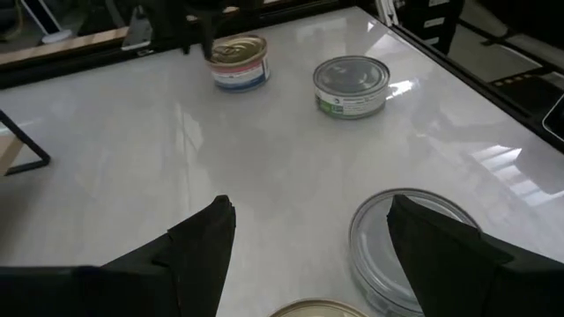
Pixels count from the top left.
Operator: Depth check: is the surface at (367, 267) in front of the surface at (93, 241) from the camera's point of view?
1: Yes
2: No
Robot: 1
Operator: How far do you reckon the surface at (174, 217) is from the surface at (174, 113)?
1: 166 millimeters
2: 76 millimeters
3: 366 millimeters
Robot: 1
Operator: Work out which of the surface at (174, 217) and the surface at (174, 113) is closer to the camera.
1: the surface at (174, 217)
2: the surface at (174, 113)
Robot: 1
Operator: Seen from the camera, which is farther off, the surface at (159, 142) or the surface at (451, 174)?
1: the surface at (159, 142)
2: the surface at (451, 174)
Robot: 1
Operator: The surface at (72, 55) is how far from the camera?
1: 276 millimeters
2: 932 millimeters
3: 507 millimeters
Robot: 3
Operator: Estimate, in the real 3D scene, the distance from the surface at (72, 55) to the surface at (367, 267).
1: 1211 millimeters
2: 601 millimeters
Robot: 2
